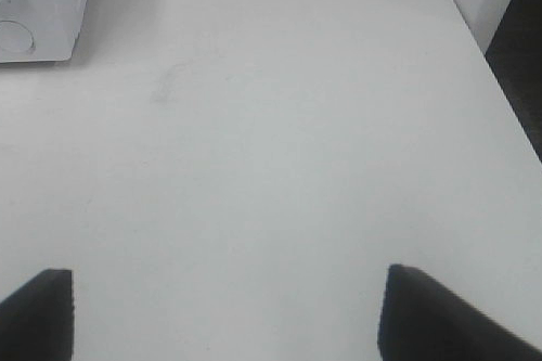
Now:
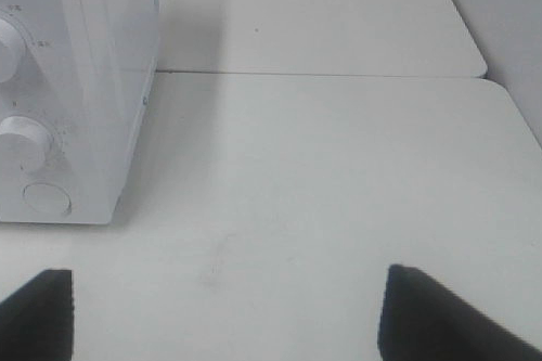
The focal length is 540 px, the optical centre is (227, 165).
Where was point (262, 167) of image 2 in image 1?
[203, 14]
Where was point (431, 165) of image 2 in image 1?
[350, 4]
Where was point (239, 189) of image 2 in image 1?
[182, 31]
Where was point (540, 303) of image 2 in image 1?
[428, 97]
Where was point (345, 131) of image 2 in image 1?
out of view
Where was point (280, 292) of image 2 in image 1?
[219, 104]
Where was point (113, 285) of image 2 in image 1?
[78, 108]
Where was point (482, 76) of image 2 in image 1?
out of view
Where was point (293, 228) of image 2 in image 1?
[230, 58]
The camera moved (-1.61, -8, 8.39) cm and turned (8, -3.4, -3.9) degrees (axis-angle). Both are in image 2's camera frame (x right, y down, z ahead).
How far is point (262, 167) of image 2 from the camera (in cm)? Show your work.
Match in image 1: (203, 14)
Lens distortion: small
With the camera's turn undone = (203, 14) rotated by (-8, 3.4, 3.9) degrees = (243, 93)
Parallax in y = 93 - 167 = -74 px
Pixels from centre = 93 - 165 = -72 px
Depth = (focal length * move down - pixels from centre * move ahead) / parallax = (540 * (-8) - (-72) * 8.39) / (-74) = (-4320 - (-604.08)) / (-74) = -3715.92 / (-74) = 50.2 cm
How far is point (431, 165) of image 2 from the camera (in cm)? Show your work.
Match in image 1: (350, 4)
Lens distortion: small
With the camera's turn undone = (350, 4) rotated by (-8, 3.4, 3.9) degrees = (388, 91)
Parallax in y = 91 - 165 = -74 px
Pixels from centre = 91 - 165 = -74 px
Depth = (focal length * move down - pixels from centre * move ahead) / parallax = (540 * (-8) - (-74) * 8.39) / (-74) = (-4320 - (-620.86)) / (-74) = -3699.14 / (-74) = 50.0 cm
